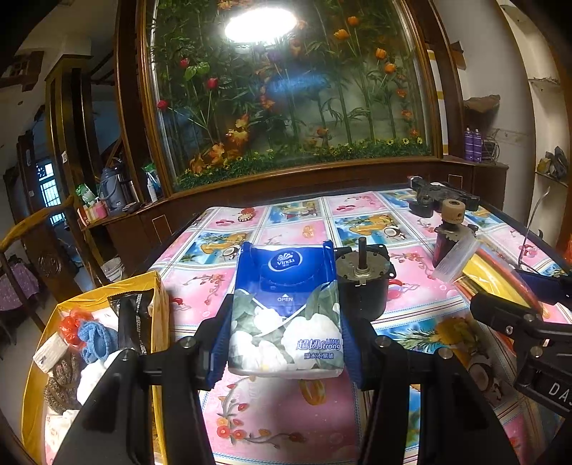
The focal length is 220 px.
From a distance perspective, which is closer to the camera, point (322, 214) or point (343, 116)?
point (322, 214)

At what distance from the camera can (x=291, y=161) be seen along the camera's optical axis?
127.4cm

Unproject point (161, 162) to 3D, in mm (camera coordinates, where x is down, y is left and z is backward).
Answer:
(-525, 835, -1240)

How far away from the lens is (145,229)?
1.279 meters

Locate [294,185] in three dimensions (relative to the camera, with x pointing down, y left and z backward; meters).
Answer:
(-0.321, -0.054, -1.260)

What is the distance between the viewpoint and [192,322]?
0.252 metres

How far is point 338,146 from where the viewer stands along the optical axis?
1223 mm

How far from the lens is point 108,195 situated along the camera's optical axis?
1.189 metres

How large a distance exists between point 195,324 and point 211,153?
4.098 ft

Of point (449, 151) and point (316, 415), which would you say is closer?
point (316, 415)

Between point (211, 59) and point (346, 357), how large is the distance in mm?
1540

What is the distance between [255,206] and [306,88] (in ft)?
3.077

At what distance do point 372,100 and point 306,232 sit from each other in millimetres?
1192

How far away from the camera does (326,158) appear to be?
48.64 inches

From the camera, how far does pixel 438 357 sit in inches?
2.35

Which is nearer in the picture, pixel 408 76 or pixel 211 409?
pixel 211 409

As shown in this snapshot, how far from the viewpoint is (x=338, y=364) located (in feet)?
0.276
